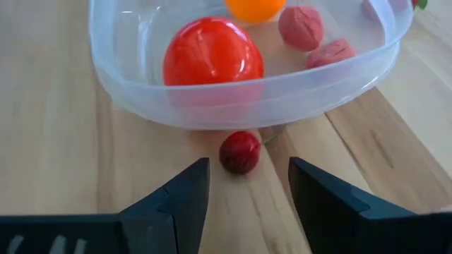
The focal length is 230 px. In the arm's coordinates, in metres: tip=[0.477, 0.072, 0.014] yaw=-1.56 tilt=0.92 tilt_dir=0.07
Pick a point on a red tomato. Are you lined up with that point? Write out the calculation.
Red tomato: pixel (211, 52)
Where the gripper would land if lowered vertically: (252, 183)
Gap right in the picture ≈ -0.017 m
Gap up in the picture ≈ 0.047 m
Picture right, in the arm's axes = (cos(yaw), sin(yaw)) = (cos(-1.56), sin(-1.56)) = (0.011, -1.000)
Picture up, in the arm's axes = (-sin(yaw), cos(yaw)) = (1.000, 0.011)
Move = gap right * picture right + gap up * picture up = -0.017 * (0.011, -1.000) + 0.047 * (1.000, 0.011) = (0.047, 0.018) m
New position = tip + move = (0.477, 0.072) + (0.047, 0.018) = (0.524, 0.090) m
Length of the move = sqrt(0.047^2 + 0.018^2) = 0.050 m
Lined up (within 0.02 m)? 0.050 >= 0.02, so no
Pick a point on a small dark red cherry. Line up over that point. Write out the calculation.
Small dark red cherry: pixel (240, 152)
Where the gripper would land if lowered vertically: (252, 183)
Gap right in the picture ≈ -0.006 m
Gap up in the picture ≈ 0.013 m
Picture right, in the arm's axes = (cos(yaw), sin(yaw)) = (cos(-1.56), sin(-1.56)) = (0.011, -1.000)
Picture up, in the arm's axes = (-sin(yaw), cos(yaw)) = (1.000, 0.011)
Move = gap right * picture right + gap up * picture up = -0.006 * (0.011, -1.000) + 0.013 * (1.000, 0.011) = (0.013, 0.006) m
New position = tip + move = (0.477, 0.072) + (0.013, 0.006) = (0.490, 0.078) m
Length of the move = sqrt(0.013^2 + 0.006^2) = 0.014 m
Lined up to begin with (within 0.02 m)? 0.014 < 0.02, so yes
